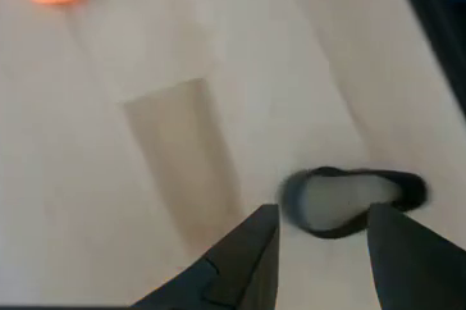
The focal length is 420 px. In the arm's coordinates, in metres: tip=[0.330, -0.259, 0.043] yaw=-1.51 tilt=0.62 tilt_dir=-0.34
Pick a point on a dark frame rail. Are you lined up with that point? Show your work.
Dark frame rail: at (461, 85)
Where the gripper would land if lowered vertically: (282, 229)
Offset right in the image ≈ 0.083 m
Offset up in the image ≈ 0.065 m
Image right, in the arm's axes = (cos(yaw), sin(yaw)) = (cos(-1.51), sin(-1.51)) = (0.061, -0.998)
Image up, in the arm's axes = (-sin(yaw), cos(yaw)) = (0.998, 0.061)
Move = offset right · image right + offset up · image up = 0.083 · (0.061, -0.998) + 0.065 · (0.998, 0.061) = (0.070, -0.079) m
New position = tip + move = (0.330, -0.259) + (0.070, -0.079) = (0.400, -0.338) m
Length of the move = √(0.070² + (-0.079)²) = 0.106 m
Lined up (within 0.02 m)? 0.106 ≥ 0.02, so no
